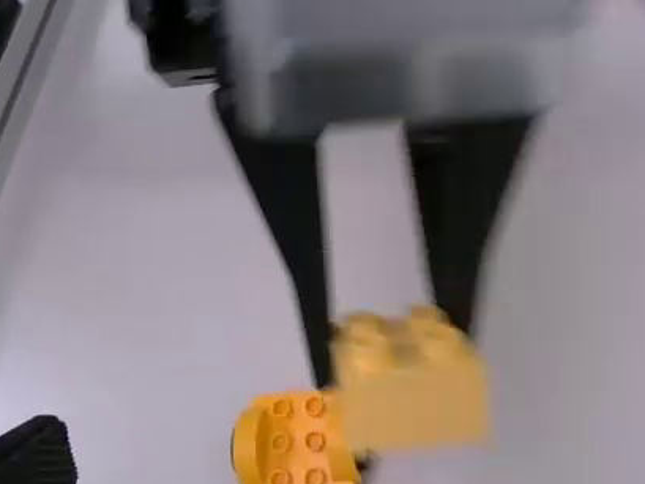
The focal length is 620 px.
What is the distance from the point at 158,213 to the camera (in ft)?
1.30

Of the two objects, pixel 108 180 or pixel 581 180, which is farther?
pixel 108 180

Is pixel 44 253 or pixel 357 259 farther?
pixel 44 253

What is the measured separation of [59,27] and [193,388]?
0.33 metres

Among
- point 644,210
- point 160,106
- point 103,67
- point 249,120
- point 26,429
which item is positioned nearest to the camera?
point 26,429

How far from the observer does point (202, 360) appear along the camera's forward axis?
343 mm

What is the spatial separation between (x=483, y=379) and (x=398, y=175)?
0.779ft

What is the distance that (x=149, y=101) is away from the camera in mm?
444

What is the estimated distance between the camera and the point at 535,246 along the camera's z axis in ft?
1.06

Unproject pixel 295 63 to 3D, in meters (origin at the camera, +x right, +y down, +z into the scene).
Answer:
(-0.004, -0.030, 0.104)

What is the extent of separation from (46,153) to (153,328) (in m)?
0.17

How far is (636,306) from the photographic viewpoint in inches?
11.68

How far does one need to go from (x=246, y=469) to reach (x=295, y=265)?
170 mm

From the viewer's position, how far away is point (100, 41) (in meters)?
0.49

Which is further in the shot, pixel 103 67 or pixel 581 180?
pixel 103 67

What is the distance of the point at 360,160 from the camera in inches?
14.84

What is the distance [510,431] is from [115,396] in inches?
8.21

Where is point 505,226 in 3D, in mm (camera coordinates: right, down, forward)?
(100, -9, 334)

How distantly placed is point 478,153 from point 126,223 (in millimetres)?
306

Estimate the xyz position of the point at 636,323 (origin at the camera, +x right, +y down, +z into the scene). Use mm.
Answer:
(153, 40, 293)

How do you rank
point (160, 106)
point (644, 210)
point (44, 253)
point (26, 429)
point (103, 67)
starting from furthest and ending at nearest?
point (103, 67) > point (160, 106) > point (44, 253) > point (644, 210) > point (26, 429)

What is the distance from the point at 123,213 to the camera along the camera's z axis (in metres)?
0.40

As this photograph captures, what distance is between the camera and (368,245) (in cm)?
35.0
